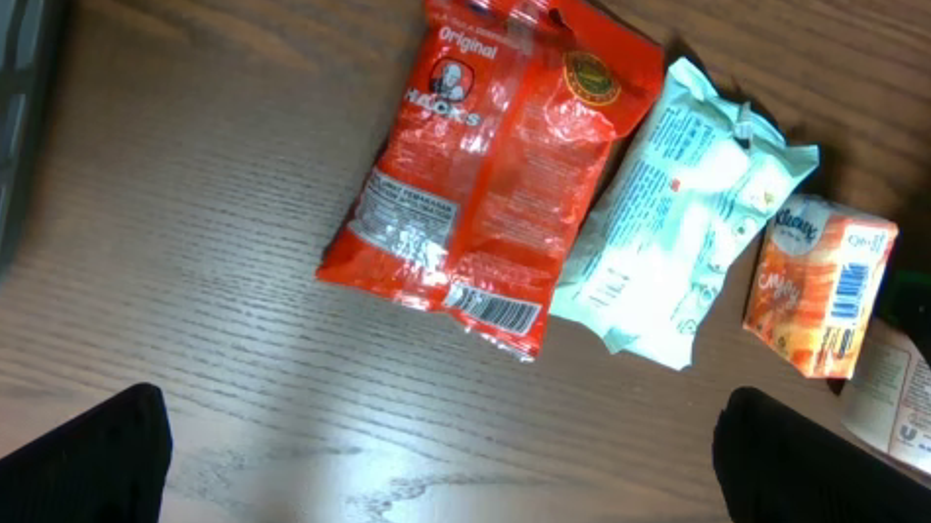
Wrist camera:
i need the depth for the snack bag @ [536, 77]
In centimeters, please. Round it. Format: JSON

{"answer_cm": 26}

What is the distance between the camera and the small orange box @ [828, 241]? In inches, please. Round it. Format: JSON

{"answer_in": 11}

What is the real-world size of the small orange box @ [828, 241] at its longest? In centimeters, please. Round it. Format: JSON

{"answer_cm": 7}

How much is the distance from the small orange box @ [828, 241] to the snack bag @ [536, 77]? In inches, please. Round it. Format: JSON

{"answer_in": 6}

